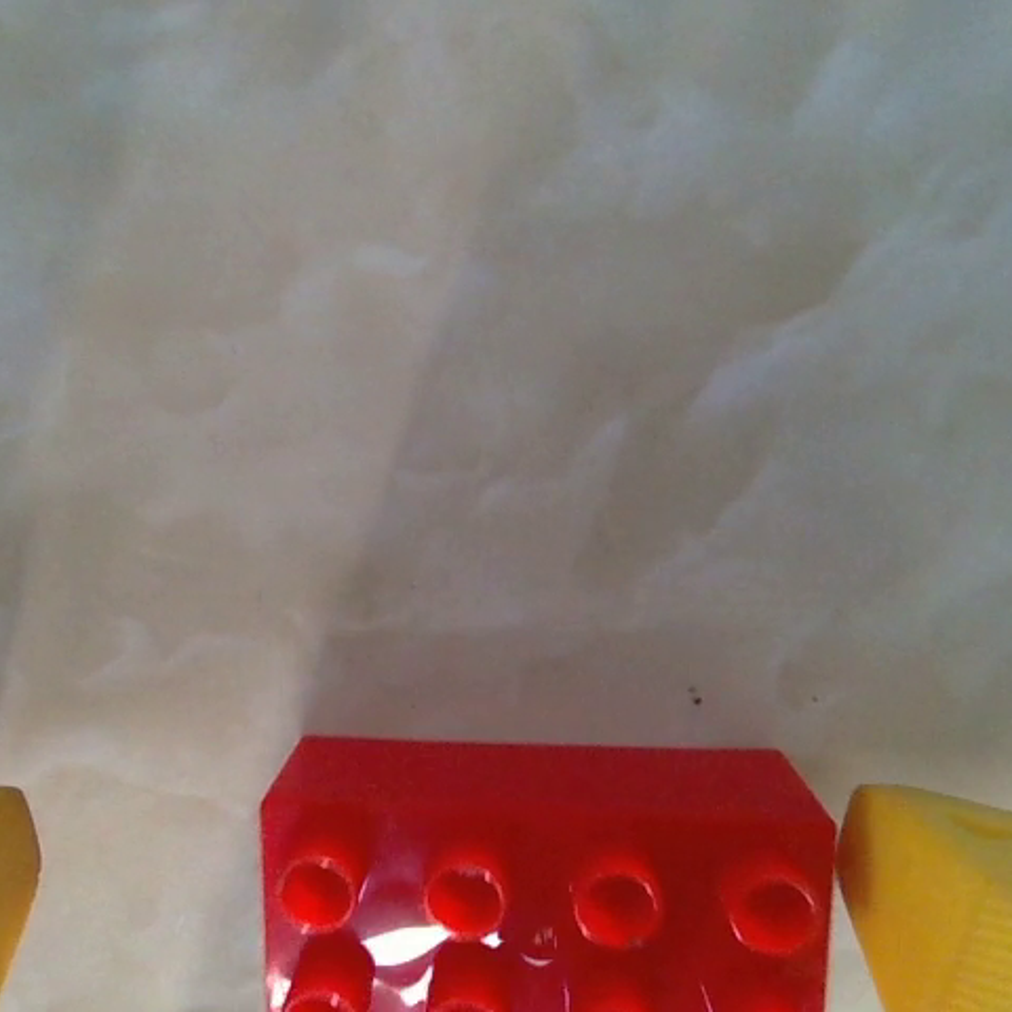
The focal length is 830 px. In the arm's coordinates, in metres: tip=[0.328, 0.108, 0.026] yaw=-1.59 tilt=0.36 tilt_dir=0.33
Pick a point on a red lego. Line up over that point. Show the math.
Red lego: pixel (540, 833)
Spot straight below the gripper: (440, 828)
Offset right in the image ≈ 0.012 m
Offset up in the image ≈ -0.001 m
Image right, in the arm's axes = (cos(yaw), sin(yaw)) = (cos(-1.59), sin(-1.59)) = (-0.019, -1.000)
Image up, in the arm's axes = (-sin(yaw), cos(yaw)) = (1.000, -0.019)
Move = offset right × image right + offset up × image up = 0.012 × (-0.019, -1.000) + (-0.001) × (1.000, -0.019) = (-0.001, -0.012) m
New position = tip + move = (0.328, 0.108) + (-0.001, -0.012) = (0.327, 0.096) m
Length of the move = √((-0.001)² + (-0.012)²) = 0.012 m
Already lined up (within 0.02 m)? 0.012 < 0.02, so yes
